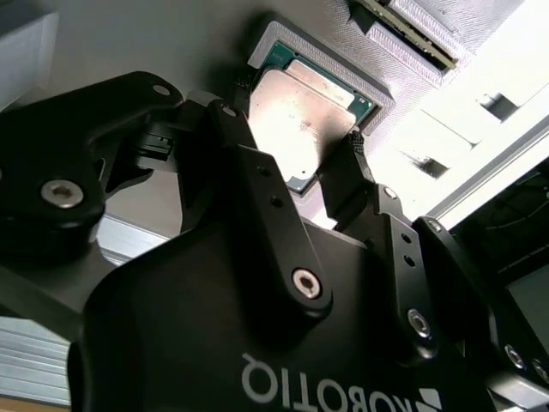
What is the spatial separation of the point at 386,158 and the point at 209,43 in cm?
9.9

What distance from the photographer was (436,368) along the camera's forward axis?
7.9cm

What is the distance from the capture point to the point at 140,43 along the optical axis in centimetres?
13.2

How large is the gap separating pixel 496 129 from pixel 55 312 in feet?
0.606

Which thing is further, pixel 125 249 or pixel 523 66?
pixel 125 249

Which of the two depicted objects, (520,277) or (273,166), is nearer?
(273,166)

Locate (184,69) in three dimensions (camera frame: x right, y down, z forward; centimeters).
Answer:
(-3.6, -5.6, 14.0)

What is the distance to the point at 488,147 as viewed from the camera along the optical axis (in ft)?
0.544

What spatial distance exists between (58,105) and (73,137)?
0.041 feet

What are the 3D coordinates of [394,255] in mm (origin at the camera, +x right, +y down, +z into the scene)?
(33, 14, 93)

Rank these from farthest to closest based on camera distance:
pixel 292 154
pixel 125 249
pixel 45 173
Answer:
1. pixel 125 249
2. pixel 292 154
3. pixel 45 173

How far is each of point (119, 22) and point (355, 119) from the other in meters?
0.102

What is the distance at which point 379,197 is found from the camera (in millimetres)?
119

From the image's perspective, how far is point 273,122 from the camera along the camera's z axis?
0.146 m

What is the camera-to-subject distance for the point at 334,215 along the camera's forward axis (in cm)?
14.5

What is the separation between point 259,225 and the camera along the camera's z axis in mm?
77

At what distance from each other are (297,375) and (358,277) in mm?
35

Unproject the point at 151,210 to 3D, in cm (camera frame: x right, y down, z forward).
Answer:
(-6.9, 0.3, 19.5)

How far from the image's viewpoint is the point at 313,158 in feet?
0.525

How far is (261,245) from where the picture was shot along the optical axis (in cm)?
7.4

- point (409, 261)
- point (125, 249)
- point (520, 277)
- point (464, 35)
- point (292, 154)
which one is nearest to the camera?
point (409, 261)

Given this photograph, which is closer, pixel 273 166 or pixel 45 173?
pixel 45 173

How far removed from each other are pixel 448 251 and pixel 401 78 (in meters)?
0.074
